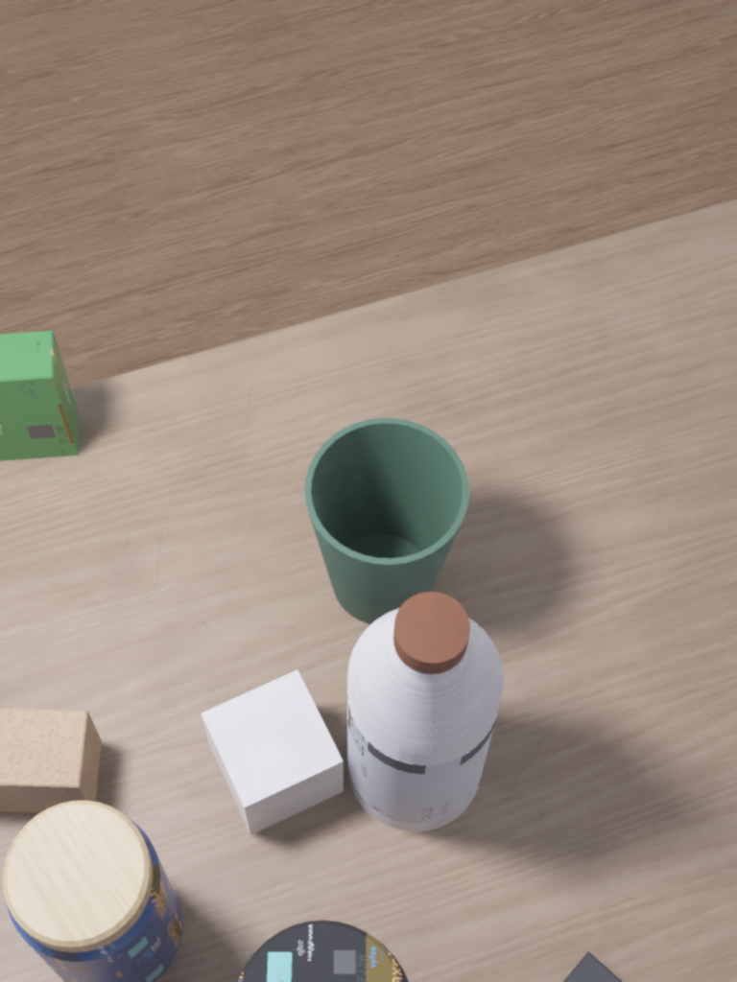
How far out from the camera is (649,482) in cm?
85.0

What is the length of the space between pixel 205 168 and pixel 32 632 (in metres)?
1.277

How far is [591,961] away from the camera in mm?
722

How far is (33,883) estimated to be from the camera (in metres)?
0.628

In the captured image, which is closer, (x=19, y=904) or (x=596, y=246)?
(x=19, y=904)

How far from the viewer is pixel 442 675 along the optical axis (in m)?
0.624

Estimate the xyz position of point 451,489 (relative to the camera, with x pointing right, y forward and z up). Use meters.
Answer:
(0.040, 0.752, 0.001)

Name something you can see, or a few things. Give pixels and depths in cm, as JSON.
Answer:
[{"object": "bottle", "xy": [421, 713], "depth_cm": 63.5}, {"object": "cup", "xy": [385, 511], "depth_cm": 81.1}]

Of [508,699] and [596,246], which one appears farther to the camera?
[596,246]

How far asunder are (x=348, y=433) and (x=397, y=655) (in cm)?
15.7

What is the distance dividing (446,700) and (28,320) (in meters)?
1.356

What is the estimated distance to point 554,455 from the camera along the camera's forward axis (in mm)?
856

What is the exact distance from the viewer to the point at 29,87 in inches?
80.48

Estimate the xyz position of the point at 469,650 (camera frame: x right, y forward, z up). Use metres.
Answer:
(0.041, 0.635, -0.065)

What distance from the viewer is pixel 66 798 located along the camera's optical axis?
2.423ft

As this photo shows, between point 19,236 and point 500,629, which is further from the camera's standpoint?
point 19,236

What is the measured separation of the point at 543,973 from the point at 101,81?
62.36 inches

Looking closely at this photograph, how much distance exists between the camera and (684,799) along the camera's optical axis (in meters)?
0.770
